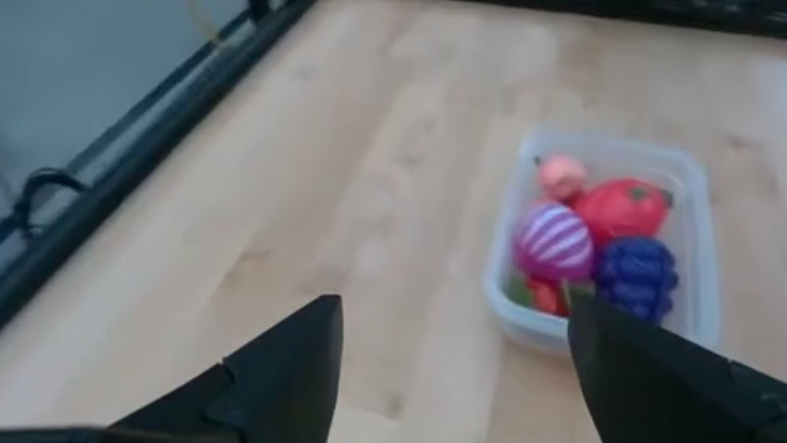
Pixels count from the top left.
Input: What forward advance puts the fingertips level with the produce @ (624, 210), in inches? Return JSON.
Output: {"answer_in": 9.0}
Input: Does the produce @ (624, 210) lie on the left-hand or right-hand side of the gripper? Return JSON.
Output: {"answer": "right"}
